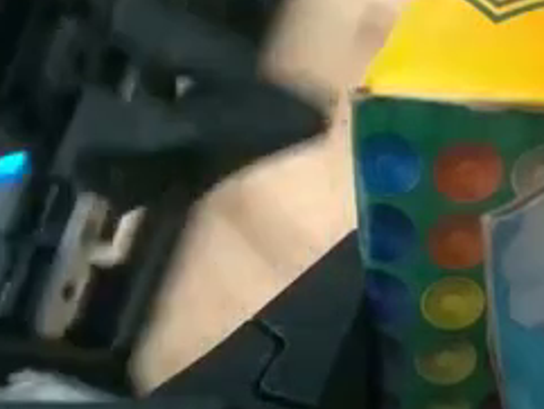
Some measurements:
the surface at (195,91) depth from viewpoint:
9.6 in
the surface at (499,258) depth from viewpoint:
2.9 in
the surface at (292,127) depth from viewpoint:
8.9 in
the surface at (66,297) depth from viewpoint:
10.7 in
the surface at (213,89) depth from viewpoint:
9.5 in
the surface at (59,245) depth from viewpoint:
10.5 in
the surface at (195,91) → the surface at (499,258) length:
7.2 in
